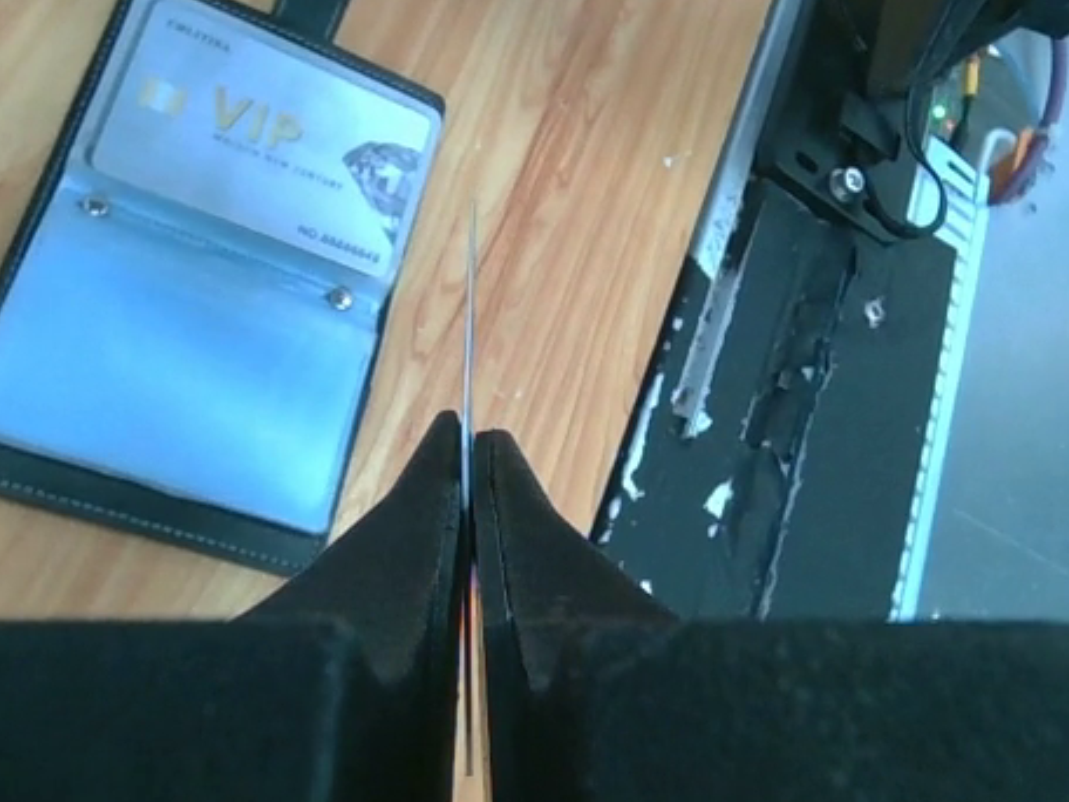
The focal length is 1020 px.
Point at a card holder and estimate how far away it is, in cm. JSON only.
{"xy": [155, 395], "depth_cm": 26.2}
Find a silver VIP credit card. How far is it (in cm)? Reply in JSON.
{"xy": [254, 132], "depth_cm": 28.6}
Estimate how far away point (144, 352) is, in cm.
26.4
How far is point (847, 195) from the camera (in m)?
0.39
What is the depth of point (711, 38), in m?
0.40
